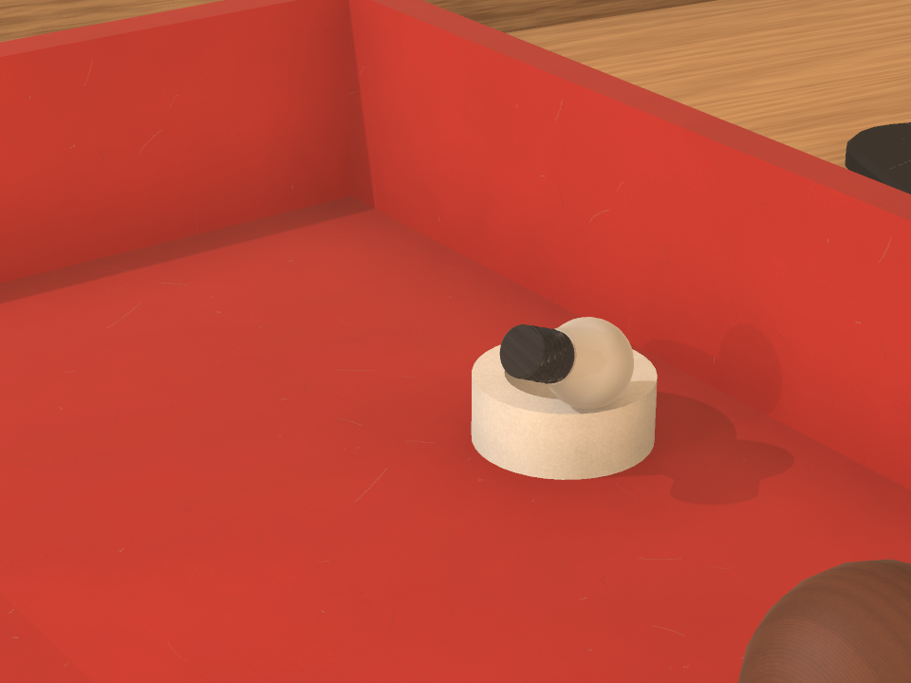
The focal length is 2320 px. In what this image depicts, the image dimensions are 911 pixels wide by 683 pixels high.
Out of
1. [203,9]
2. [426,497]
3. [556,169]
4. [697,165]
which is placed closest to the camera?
[426,497]

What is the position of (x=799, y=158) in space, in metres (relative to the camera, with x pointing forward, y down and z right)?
(0.616, -0.048, 0.091)

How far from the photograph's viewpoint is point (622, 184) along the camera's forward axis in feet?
2.186

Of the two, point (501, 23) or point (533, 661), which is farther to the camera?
point (501, 23)

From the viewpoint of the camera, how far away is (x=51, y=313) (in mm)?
699

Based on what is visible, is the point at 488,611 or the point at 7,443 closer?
the point at 488,611

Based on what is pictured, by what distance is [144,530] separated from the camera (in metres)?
0.578

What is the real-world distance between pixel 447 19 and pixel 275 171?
8.2 centimetres

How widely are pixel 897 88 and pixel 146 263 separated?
32.9cm

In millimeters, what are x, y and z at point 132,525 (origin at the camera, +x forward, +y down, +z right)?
(580, 46, -81)

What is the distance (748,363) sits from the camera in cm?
64.0

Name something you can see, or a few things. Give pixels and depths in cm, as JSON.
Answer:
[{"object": "bulb", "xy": [571, 359], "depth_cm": 57.9}]

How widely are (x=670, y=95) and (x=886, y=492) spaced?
33.2cm

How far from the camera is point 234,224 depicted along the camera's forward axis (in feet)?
2.512

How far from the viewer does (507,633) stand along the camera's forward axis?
0.535 metres

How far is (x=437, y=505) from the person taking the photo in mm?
591

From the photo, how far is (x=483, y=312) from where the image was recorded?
0.701 m

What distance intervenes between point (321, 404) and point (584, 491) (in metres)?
0.087
